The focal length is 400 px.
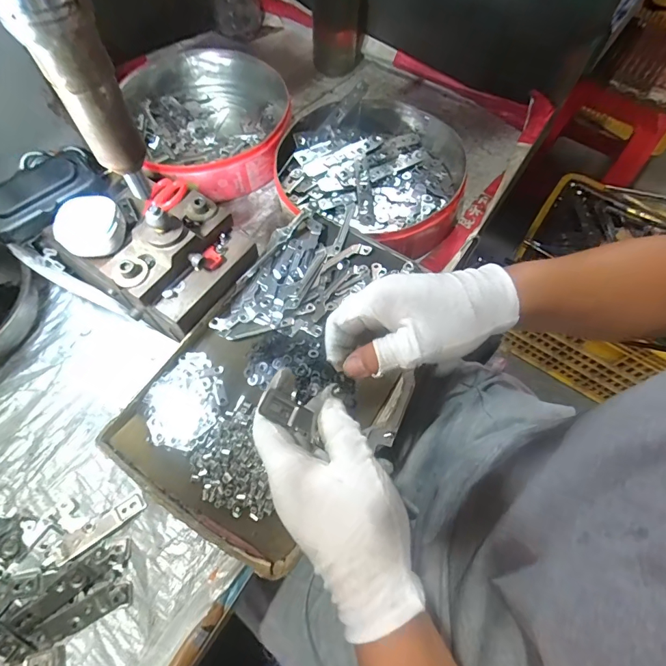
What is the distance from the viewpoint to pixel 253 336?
38.4 centimetres

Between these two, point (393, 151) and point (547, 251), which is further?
point (547, 251)

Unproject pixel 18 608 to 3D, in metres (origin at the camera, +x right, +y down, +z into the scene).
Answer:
(-0.260, 0.228, 0.333)

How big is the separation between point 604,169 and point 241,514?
1695 mm

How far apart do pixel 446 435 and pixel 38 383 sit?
464 millimetres

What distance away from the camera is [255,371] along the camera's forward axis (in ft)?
1.213

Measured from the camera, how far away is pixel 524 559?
0.275 m

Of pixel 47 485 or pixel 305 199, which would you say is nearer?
pixel 47 485

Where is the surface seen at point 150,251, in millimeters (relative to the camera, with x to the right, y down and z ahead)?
(-165, -74, 364)

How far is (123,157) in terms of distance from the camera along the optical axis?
27.5 centimetres

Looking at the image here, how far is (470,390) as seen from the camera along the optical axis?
51.2cm

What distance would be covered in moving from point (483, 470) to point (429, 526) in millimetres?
73

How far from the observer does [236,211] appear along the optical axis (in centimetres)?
54.3

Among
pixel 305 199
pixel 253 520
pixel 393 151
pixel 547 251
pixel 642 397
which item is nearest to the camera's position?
pixel 642 397

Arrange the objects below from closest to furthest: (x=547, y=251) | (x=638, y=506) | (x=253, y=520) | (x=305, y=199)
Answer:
(x=638, y=506), (x=253, y=520), (x=305, y=199), (x=547, y=251)

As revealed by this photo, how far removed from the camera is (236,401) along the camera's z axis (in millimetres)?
358

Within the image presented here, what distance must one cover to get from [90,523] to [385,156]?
1.829ft

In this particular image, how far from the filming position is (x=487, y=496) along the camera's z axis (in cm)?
35.6

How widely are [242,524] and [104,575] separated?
148mm

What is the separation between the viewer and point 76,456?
0.403 m

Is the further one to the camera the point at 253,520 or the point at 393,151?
the point at 393,151

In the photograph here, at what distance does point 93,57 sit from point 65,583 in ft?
1.305

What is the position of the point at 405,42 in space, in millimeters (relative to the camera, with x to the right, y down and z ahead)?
(136, -547, 757)
